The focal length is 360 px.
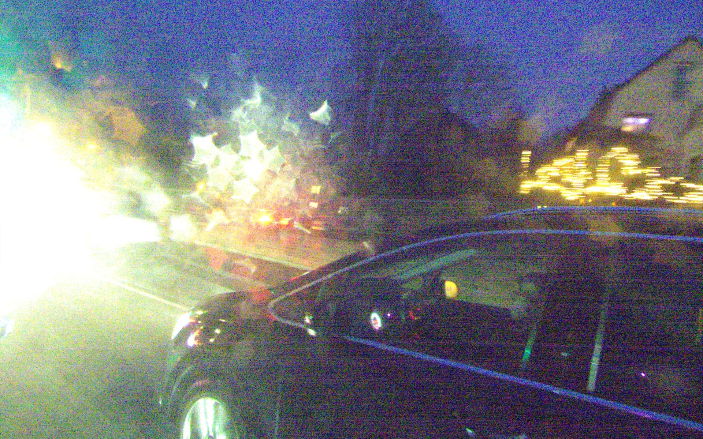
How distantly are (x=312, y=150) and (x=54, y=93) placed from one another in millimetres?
19107

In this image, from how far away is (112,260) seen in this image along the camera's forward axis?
29.0 feet

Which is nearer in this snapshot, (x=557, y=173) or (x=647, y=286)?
(x=647, y=286)

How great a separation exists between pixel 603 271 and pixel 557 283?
0.23 m

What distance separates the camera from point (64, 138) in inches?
1026

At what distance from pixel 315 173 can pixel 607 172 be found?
54788 millimetres

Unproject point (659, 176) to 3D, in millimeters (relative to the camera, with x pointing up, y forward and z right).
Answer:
(1797, 12663, 10734)

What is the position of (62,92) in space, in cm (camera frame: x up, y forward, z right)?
(938, 2565, -2066)

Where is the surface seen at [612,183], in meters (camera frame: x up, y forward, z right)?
(1.56, 12.68, 9.10)

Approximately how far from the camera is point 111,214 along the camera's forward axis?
8.98 metres

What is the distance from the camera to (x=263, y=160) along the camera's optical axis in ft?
148

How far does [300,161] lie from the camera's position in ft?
207

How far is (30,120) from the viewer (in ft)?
79.3

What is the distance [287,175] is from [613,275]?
64516mm

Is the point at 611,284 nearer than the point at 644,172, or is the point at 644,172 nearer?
the point at 611,284

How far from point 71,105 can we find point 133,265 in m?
25.1

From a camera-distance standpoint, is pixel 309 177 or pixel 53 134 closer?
pixel 53 134

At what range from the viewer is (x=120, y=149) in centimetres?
2018

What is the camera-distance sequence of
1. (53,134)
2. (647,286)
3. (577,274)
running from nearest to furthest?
(647,286)
(577,274)
(53,134)

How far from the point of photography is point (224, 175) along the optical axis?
182 feet

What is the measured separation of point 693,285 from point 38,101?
33.8m

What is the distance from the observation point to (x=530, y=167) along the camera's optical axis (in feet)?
47.0

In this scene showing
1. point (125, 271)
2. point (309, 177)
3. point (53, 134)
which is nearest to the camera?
point (125, 271)
